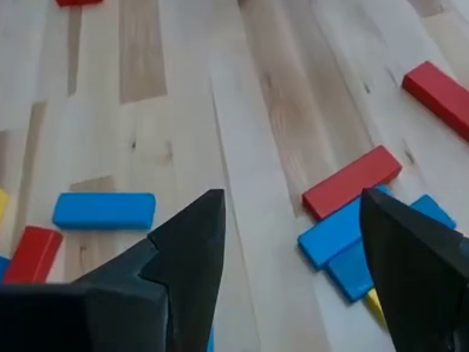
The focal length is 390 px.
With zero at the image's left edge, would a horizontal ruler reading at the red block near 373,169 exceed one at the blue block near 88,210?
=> yes
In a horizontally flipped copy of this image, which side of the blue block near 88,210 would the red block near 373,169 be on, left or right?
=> left
